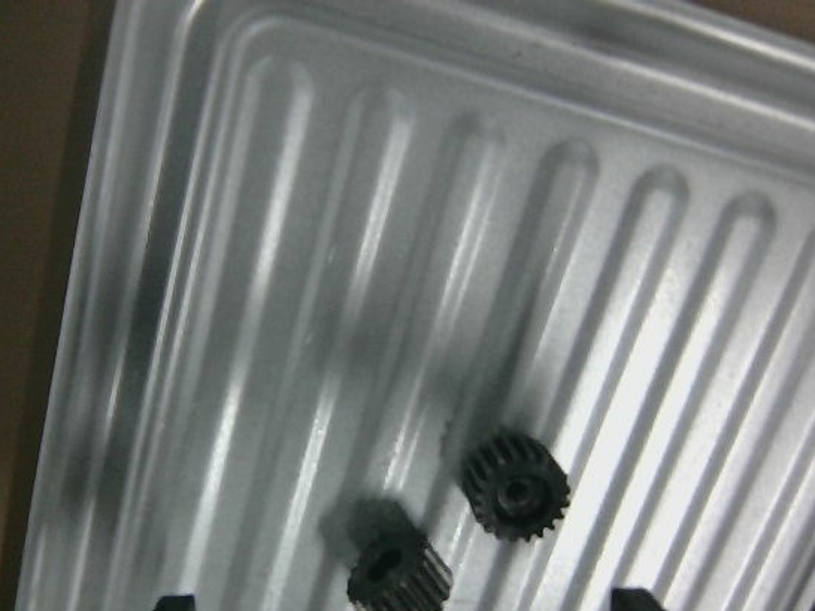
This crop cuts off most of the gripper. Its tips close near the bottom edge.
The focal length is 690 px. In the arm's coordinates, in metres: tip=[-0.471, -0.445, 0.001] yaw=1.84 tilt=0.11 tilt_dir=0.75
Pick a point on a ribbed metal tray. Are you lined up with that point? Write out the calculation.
Ribbed metal tray: at (242, 299)
Spot straight below the gripper: (398, 608)
Offset right in the image ~ -0.033 m
Offset up in the image ~ 0.072 m
Image right, in the arm's axes = (cos(yaw), sin(yaw)) = (cos(1.84), sin(1.84)) = (-0.266, 0.964)
Image up, in the arm's axes = (-sin(yaw), cos(yaw)) = (-0.964, -0.266)
Move = offset right * image right + offset up * image up = -0.033 * (-0.266, 0.964) + 0.072 * (-0.964, -0.266) = (-0.061, -0.051) m
Goal = tip + move = (-0.471, -0.445) + (-0.061, -0.051) = (-0.532, -0.496) m
Length of the move = sqrt((-0.061)**2 + (-0.051)**2) = 0.080 m
Lined up (within 0.02 m)? 0.080 >= 0.02, so no
